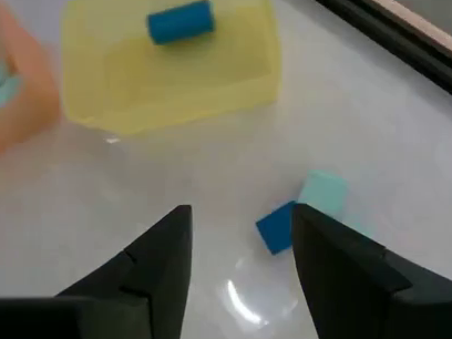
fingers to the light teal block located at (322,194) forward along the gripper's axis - 155 millimetres
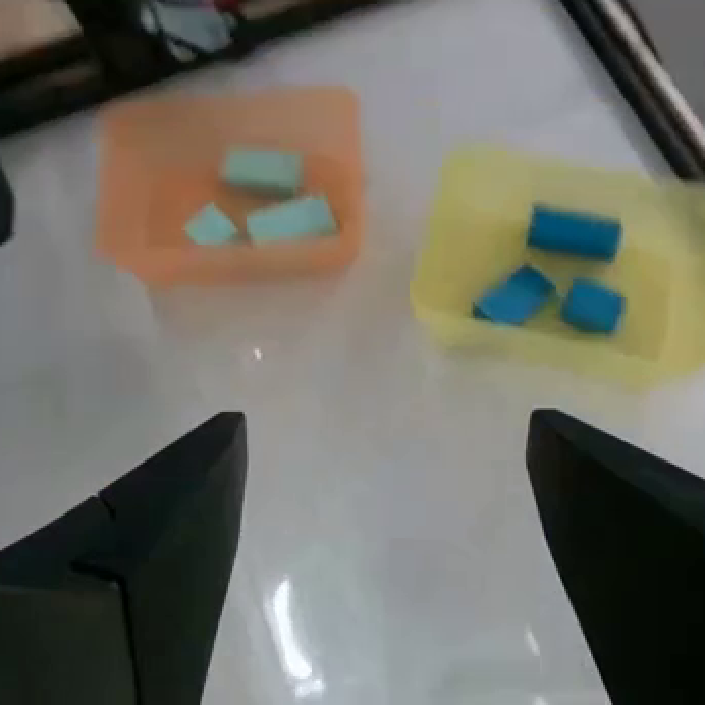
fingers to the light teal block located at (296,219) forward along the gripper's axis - 386 millimetres
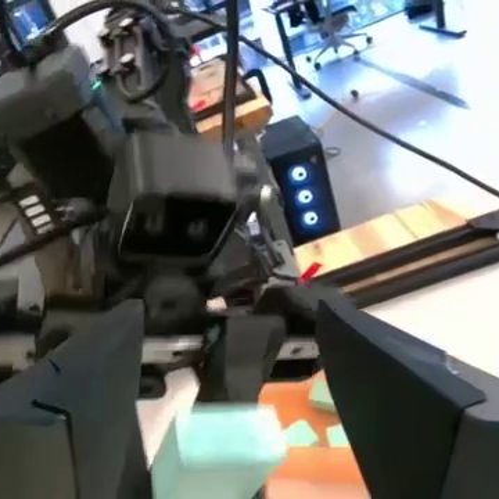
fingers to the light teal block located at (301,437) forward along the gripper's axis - 255 millimetres
